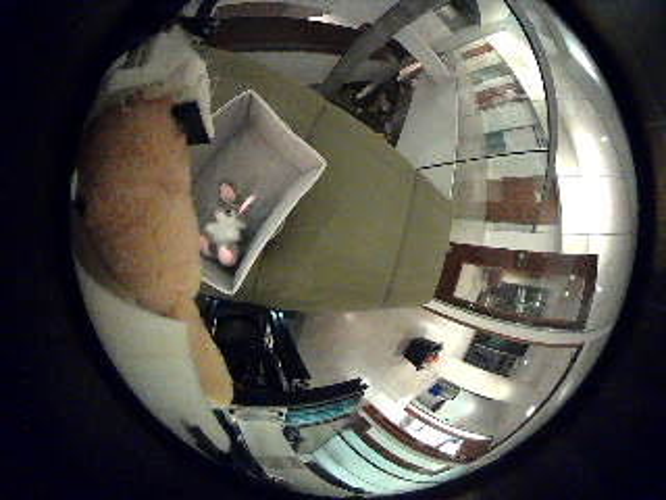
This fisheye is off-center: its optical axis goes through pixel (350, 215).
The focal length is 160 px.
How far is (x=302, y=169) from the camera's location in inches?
16.26

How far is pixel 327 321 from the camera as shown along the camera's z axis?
1.01 metres

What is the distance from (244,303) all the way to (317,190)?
49.5cm

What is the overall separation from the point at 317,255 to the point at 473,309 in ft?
6.43

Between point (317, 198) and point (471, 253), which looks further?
point (471, 253)

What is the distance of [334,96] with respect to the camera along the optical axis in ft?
11.18

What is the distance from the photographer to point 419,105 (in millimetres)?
3594

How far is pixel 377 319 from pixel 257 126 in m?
1.64

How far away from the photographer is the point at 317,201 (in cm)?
48.6

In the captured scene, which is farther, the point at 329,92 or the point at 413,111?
the point at 413,111

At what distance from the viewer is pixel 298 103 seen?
1.423ft

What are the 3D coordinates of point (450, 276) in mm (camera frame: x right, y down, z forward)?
(1261, 806, 1702)

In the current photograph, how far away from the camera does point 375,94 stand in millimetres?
3885

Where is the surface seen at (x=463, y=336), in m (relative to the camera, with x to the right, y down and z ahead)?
(2.692, 2.995, 2.563)

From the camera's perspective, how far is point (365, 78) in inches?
148.32

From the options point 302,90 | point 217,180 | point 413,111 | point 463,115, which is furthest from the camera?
point 413,111

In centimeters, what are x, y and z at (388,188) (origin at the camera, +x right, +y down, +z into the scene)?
(15.5, -10.6, 65.7)

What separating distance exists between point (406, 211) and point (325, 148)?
0.47 m

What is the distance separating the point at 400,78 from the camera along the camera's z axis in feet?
12.78

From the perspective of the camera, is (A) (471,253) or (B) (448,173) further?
(B) (448,173)

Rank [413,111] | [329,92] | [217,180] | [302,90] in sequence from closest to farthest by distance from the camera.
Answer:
1. [217,180]
2. [302,90]
3. [329,92]
4. [413,111]

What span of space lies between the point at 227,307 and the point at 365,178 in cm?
71.5

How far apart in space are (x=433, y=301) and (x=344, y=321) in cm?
119.0
